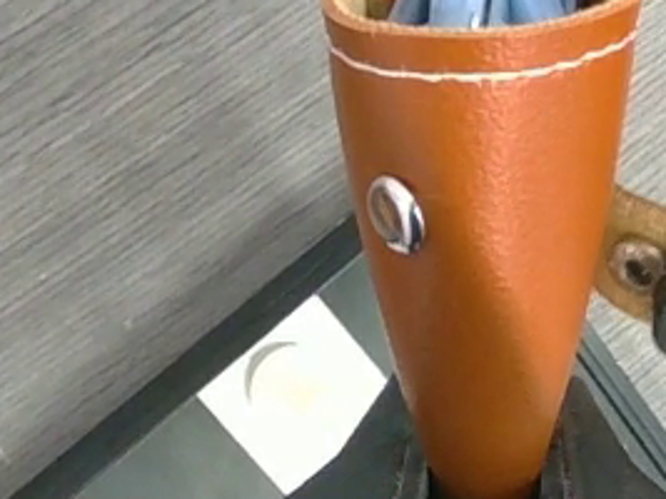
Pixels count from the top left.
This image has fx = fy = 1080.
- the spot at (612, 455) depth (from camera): 11 cm
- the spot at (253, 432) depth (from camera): 26 cm
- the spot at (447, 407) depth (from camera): 10 cm
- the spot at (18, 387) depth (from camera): 28 cm
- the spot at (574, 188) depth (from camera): 9 cm
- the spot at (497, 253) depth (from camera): 9 cm
